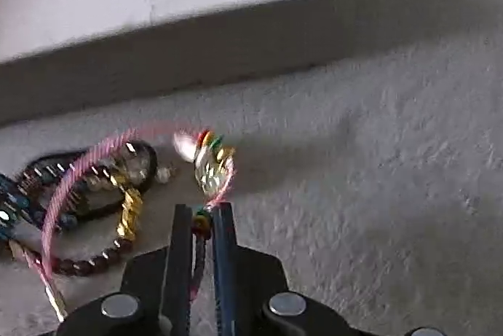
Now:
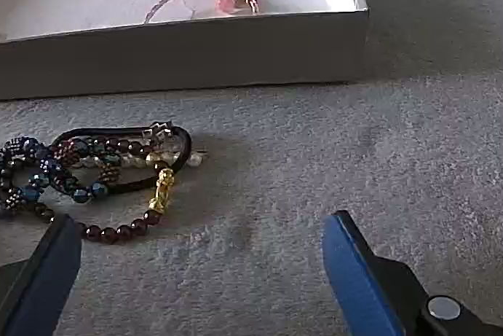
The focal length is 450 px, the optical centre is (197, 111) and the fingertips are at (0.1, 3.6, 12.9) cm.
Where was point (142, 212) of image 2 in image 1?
[112, 239]
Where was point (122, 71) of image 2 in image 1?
[84, 86]
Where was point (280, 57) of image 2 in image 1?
[246, 48]
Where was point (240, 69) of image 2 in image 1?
[205, 67]
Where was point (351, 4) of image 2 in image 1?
out of view
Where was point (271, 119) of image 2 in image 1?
[240, 117]
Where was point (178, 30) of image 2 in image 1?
[138, 35]
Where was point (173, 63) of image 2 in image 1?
[135, 71]
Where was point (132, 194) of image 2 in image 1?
[103, 219]
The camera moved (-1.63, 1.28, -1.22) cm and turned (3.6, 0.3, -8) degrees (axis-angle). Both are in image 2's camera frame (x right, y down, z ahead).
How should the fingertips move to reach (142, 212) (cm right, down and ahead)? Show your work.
Same point in image 1: (112, 239)
Lens distortion: small
Corrected for the turn = (112, 239) rotated by (-3.6, -0.3, 8) degrees = (89, 257)
Disparity in x = 89 - 142 = -53 px
Pixels from centre = 89 - 197 = -108 px
Depth = (focal length × move right - pixels from centre × move ahead) / disparity = (450 × (-1.63) - (-108) × (-1.22)) / (-53) = (-733.5 - 131.76) / (-53) = -865.26 / (-53) = 16.3 cm
Right of the camera = (x - centre x) × depth / focal length = (142 - 197) × 16.3 / 450 = -2.0 cm
Down from the camera = (y - centre y) × depth / focal length = (212 - 111) × 16.3 / 450 = 3.7 cm
From the fingertips = (right, down, depth) - fingertips = (-2.0, 3.7, 16.3) - (0.1, 3.6, 12.9) = (-2.1, 0.1, 3.4) cm
Between the fingers? no
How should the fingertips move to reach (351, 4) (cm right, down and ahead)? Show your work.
Same point in image 1: out of view, so can't triangulate
Depth by eye ≈ 20.5 cm
Right of the camera ≈ 7.5 cm
Down from the camera ≈ -5.2 cm
From the fingertips = (right, down, depth) - fingertips = (7.5, -5.2, 20.5) - (0.1, 3.6, 12.9) = (7.4, -8.8, 7.6) cm
Between the fingers? no
